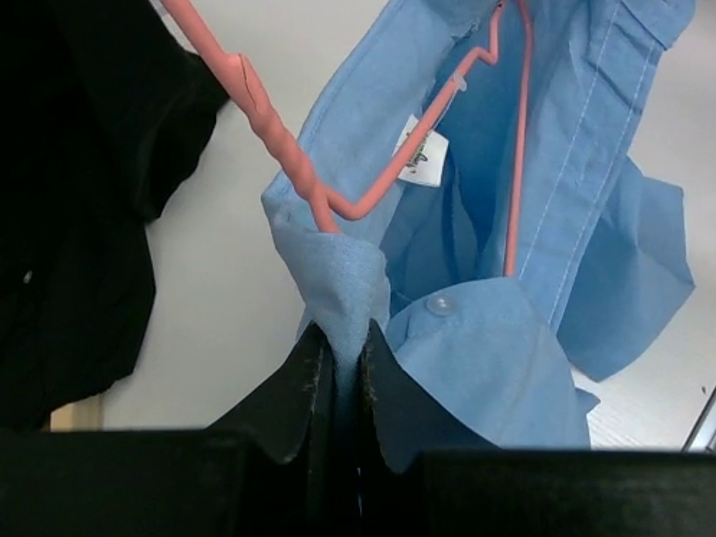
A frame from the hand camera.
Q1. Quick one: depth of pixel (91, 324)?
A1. Around 45.6 cm.

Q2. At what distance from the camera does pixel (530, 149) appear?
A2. Roughly 26.4 cm from the viewpoint.

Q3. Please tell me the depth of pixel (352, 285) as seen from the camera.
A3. Somewhere near 11.5 cm.

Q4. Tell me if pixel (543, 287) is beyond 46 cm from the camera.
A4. No.

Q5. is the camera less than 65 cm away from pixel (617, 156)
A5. Yes.

